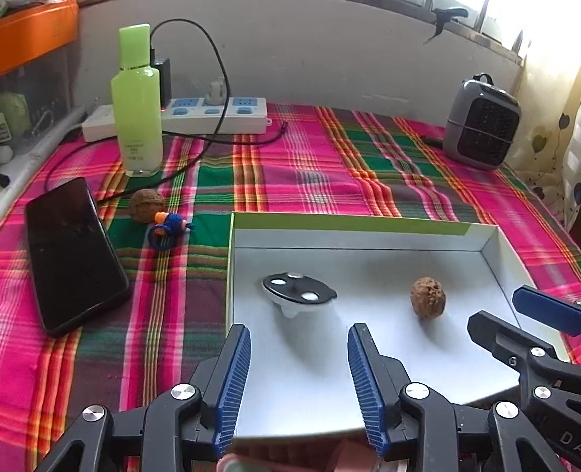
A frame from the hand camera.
(1) The white tray at pixel x=489, y=259 is it farther from camera than the surface at x=389, y=29? (yes/no)
Solution: No.
(2) The black disc at pixel x=299, y=290 is it farther from camera than the surface at x=512, y=42? (yes/no)
Solution: No.
(3) The plaid tabletop at pixel x=349, y=174 is it farther from camera than the phone at pixel x=70, y=252? (yes/no)
Solution: Yes.
(4) The surface at x=156, y=261 is it farther from camera than the surface at x=482, y=204? (yes/no)
Solution: No.
(5) The surface at x=330, y=68 is it farther from camera than the surface at x=52, y=166? (yes/no)
Solution: Yes.
(6) Camera-to-surface at x=99, y=191 range?
Solution: Relative to the camera, the surface at x=99, y=191 sits at a depth of 268 mm.
